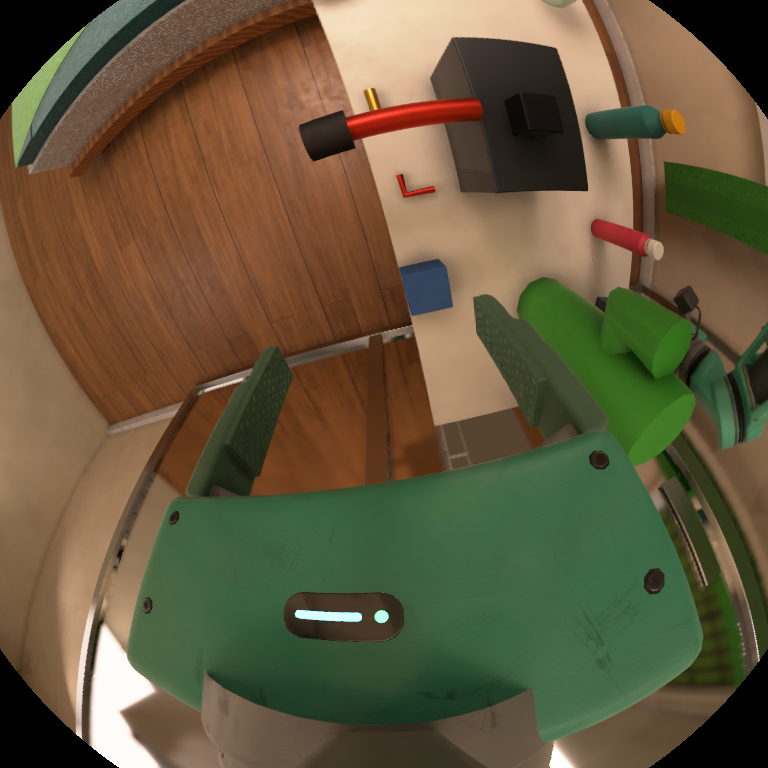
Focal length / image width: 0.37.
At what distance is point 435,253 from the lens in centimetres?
36.8

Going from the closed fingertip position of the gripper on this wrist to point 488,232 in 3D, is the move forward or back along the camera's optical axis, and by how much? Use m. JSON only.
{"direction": "forward", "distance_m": 0.202}

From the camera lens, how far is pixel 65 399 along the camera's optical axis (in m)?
1.270

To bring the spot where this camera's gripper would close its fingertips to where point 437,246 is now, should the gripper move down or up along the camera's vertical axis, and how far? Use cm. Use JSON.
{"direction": "up", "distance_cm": 17.1}

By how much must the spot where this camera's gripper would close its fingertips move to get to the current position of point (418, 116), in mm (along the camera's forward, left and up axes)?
(17, -34, 205)

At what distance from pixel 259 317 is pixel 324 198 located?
64.1 cm

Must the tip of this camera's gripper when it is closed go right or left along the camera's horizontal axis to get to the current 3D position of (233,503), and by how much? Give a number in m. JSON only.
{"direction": "left", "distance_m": 0.029}

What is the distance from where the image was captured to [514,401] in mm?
549

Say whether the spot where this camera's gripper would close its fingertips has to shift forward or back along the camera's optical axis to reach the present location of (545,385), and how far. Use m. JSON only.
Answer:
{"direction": "back", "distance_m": 0.067}

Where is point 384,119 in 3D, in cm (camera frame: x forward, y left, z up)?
(16.4, 0.0, 22.4)

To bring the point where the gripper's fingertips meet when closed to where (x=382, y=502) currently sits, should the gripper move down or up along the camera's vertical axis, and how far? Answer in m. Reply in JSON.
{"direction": "down", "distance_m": 0.045}

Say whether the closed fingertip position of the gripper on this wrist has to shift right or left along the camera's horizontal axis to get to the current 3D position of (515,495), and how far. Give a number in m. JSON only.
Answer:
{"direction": "right", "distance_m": 0.026}

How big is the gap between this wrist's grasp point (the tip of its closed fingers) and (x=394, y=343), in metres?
1.103

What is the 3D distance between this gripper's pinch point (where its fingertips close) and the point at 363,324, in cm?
119.6

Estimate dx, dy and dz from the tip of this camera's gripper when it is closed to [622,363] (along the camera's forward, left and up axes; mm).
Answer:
(67, -244, -3)

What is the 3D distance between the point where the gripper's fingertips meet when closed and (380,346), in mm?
1060

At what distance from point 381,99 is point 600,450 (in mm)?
422

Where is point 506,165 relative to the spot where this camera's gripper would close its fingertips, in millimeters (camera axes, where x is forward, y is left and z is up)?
(50, -121, 185)

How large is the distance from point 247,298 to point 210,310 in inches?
9.22

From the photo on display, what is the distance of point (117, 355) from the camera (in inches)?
51.65
